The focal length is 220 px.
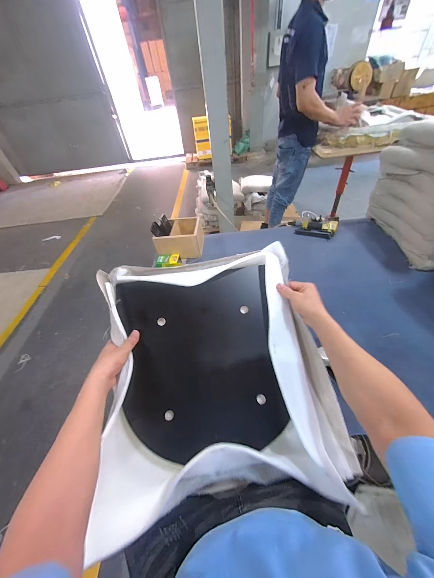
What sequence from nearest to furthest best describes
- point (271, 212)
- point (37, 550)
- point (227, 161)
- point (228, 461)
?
point (37, 550)
point (228, 461)
point (227, 161)
point (271, 212)

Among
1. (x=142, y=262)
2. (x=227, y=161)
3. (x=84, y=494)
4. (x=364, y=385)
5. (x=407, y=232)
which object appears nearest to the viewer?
(x=84, y=494)

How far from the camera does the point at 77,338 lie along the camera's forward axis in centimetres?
177.1

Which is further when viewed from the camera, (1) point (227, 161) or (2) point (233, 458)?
(1) point (227, 161)

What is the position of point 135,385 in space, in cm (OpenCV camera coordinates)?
(-19.5, 23.0, 52.2)

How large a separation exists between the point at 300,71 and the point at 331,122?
1.008 ft

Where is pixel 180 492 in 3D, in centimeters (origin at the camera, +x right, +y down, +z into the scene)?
(-7.3, 41.0, 44.0)

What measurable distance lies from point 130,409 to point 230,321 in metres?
0.312

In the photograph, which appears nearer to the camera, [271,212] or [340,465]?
[340,465]

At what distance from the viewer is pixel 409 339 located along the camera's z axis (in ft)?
2.351

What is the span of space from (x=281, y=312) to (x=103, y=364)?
430 millimetres

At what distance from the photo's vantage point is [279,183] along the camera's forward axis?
151.2 centimetres

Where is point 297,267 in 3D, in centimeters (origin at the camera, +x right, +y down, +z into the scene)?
(35.9, -9.5, 97.2)

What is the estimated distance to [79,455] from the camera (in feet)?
1.153

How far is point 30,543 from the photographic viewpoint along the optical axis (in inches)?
10.46

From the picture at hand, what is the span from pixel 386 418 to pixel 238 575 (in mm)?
288

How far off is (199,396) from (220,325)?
17.9 cm

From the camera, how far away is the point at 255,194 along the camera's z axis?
2364mm

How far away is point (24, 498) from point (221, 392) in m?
0.364

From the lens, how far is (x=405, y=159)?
86.3cm

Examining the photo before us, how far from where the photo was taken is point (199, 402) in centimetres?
52.8

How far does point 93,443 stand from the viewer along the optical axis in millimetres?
380
